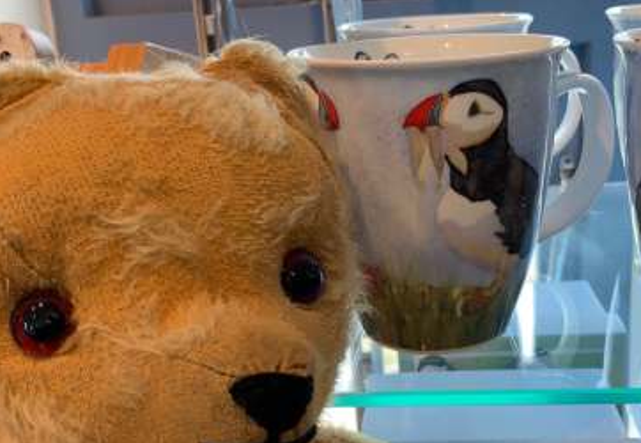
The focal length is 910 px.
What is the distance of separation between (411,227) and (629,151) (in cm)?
9

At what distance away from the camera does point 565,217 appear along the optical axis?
1.36ft

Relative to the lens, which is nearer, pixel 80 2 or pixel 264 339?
pixel 264 339

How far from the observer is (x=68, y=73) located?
0.29 metres

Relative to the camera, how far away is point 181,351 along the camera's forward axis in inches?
9.8

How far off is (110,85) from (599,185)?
232 millimetres

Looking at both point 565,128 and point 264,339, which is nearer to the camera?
point 264,339

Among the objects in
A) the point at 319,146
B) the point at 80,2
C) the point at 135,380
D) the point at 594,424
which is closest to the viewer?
the point at 135,380

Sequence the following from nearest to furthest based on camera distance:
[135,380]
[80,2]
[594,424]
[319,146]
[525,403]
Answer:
[135,380], [319,146], [525,403], [594,424], [80,2]

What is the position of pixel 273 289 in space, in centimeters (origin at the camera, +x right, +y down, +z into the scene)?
(-1, 2, 27)

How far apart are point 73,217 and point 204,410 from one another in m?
0.06

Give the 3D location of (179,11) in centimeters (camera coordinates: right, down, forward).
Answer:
(-14, -20, 91)

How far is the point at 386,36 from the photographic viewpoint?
17.4 inches

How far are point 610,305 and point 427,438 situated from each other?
0.37 ft

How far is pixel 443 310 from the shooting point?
38cm

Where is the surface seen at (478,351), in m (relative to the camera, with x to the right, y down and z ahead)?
(0.07, 0.06, 0.39)

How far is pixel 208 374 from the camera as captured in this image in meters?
0.25

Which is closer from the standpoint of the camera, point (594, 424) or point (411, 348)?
point (411, 348)

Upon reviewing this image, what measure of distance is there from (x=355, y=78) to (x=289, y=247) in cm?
9

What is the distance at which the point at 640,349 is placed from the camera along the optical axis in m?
0.39

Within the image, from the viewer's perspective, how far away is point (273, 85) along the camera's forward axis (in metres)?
0.31

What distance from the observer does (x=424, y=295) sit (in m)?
0.37

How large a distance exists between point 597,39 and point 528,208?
20.7 inches
